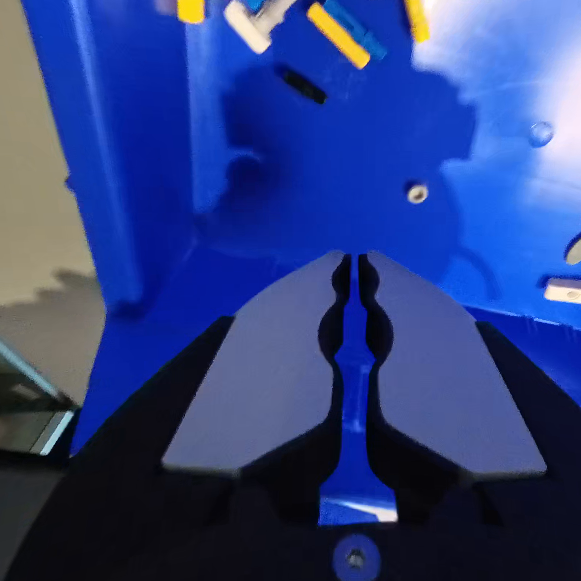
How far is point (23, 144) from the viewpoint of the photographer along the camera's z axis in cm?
18.9

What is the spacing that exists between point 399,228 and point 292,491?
13.0 centimetres

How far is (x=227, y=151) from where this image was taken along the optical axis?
6.57 inches

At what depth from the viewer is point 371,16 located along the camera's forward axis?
0.123 metres

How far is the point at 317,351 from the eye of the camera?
0.087m

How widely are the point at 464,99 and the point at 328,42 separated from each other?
0.051 metres

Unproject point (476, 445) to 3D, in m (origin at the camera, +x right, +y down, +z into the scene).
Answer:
(0.032, 0.026, 0.064)

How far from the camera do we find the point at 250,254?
0.666 ft

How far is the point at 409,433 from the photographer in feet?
0.221

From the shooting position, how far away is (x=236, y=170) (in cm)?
17.2

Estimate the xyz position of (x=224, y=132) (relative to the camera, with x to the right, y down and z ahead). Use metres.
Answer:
(-0.024, -0.063, 0.161)

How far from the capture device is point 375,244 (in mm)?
184

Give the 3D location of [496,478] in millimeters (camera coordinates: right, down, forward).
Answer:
(33, 30, 60)

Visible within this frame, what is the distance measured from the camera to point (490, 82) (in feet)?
0.416
